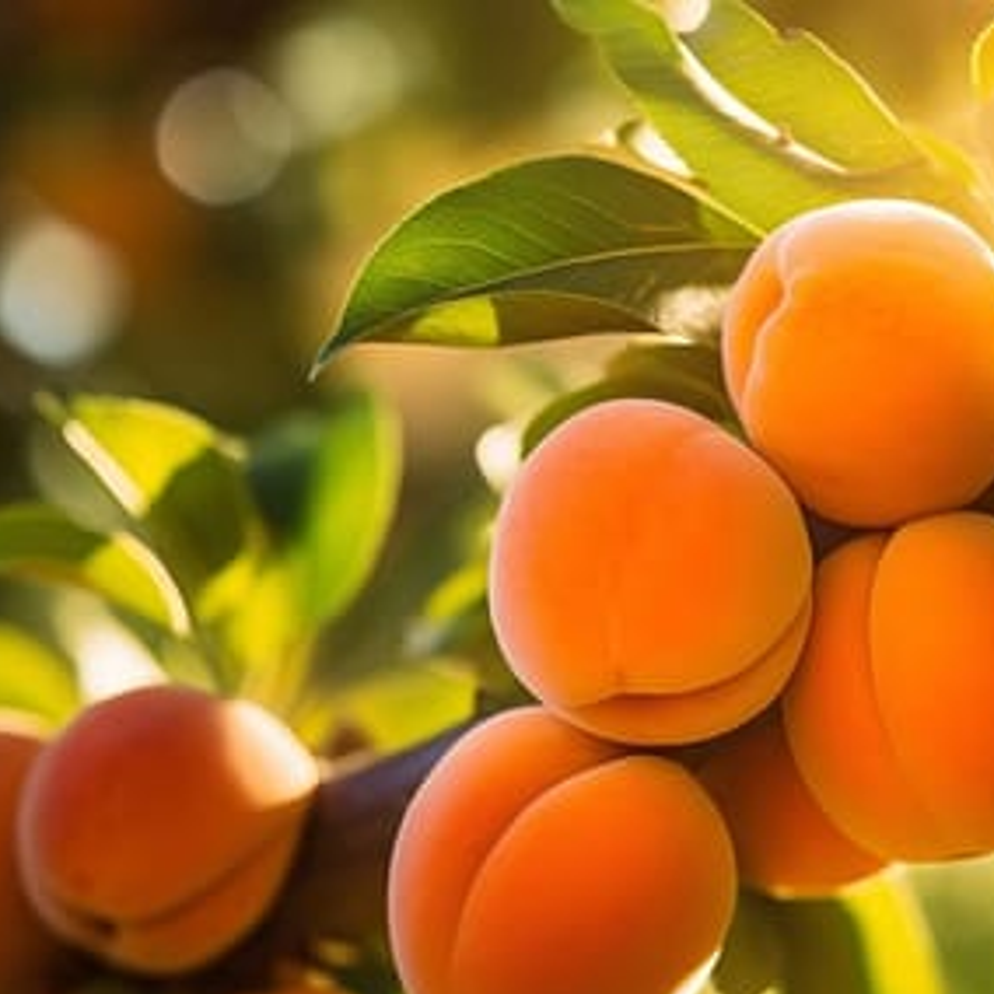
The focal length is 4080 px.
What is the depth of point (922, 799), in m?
0.526
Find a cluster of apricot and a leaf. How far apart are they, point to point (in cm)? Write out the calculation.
Cluster of apricot: pixel (754, 656), depth ≈ 53.0 cm
Leaf: pixel (547, 260), depth ≈ 57.7 cm
Gap in the image plane ≈ 6.2 cm
Depth gap = 57.7 - 53.0 = 4.7 cm
Distance = √(gap in the image plane² + depth gap²) = √(6.2² + 4.7²) = 7.8 cm
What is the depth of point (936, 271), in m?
0.530
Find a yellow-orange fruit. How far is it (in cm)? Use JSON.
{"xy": [554, 897], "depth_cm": 53.9}
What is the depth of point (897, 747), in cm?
52.6
